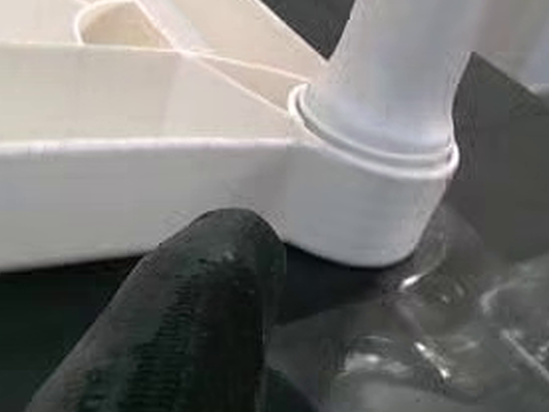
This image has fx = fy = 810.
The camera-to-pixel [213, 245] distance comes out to 9 cm.
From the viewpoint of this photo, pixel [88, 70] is 25 cm away.
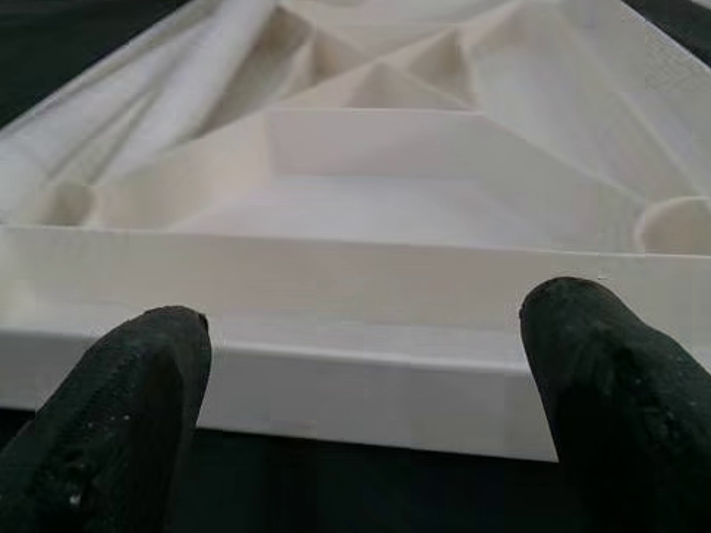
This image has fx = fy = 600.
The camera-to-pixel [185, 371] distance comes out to 9 cm.
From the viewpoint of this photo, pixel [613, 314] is 8 cm away.
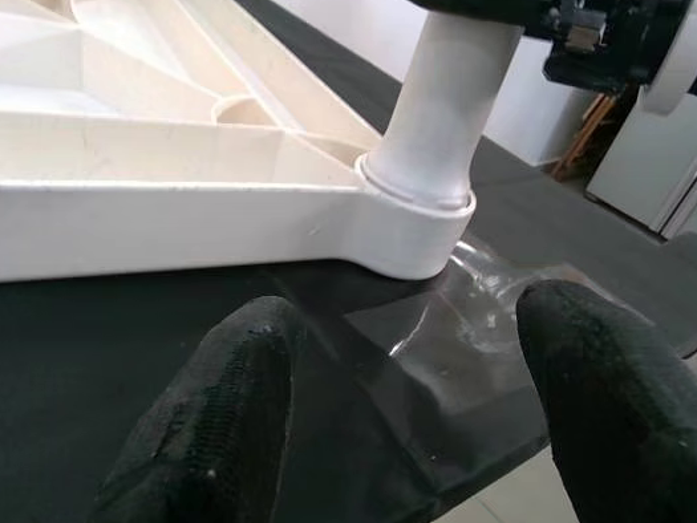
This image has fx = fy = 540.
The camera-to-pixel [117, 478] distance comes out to 6 cm.
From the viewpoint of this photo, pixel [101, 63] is 29 cm away.
